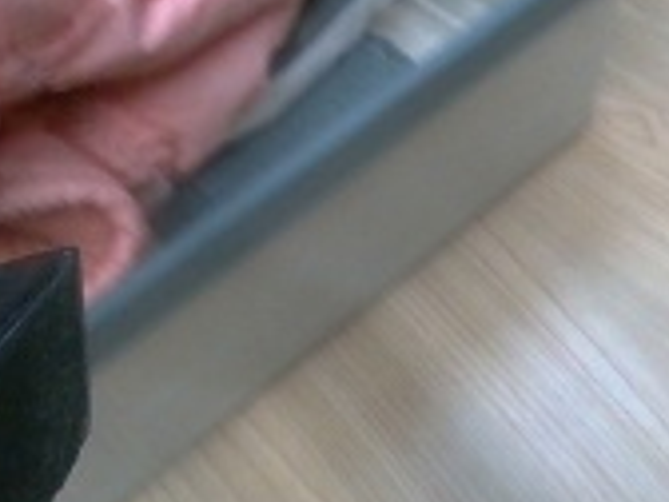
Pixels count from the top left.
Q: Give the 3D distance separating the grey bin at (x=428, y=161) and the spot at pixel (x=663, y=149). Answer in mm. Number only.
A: 100
